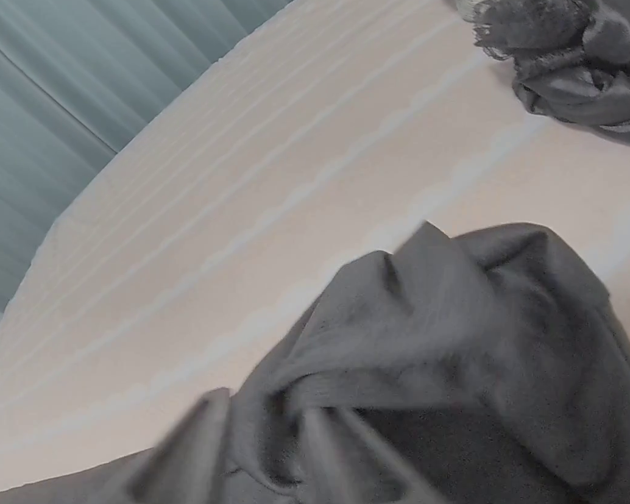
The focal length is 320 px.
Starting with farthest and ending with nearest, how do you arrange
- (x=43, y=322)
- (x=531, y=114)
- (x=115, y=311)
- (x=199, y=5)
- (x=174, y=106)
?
(x=199, y=5) > (x=174, y=106) > (x=43, y=322) > (x=115, y=311) > (x=531, y=114)

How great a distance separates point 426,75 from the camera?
0.219m

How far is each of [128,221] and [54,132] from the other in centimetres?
117.8

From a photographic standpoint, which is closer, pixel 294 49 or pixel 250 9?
pixel 294 49

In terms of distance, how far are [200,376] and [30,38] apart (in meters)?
1.500

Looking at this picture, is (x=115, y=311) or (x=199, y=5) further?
(x=199, y=5)

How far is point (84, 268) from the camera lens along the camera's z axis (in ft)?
1.374

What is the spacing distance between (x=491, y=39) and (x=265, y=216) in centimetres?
18.7

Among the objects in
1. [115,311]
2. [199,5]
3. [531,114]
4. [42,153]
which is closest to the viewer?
[531,114]

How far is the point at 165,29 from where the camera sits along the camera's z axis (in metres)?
0.954

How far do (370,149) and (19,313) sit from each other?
0.862 m

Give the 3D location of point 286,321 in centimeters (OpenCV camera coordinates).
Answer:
(-1.5, 3.7, 16.8)

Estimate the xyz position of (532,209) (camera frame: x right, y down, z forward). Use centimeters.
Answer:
(9.7, -1.7, 12.8)

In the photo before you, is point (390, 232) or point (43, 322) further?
point (43, 322)

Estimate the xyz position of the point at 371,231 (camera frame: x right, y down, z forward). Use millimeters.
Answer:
(31, -11, 172)

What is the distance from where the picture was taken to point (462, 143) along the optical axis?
168mm

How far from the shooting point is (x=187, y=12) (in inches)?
37.06

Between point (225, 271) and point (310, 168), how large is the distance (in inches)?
3.89

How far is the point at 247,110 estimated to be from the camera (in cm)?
39.1

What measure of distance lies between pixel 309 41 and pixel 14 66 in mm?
1340

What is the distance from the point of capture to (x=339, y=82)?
0.288 m

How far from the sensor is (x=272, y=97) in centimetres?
36.3

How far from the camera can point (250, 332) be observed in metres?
0.176
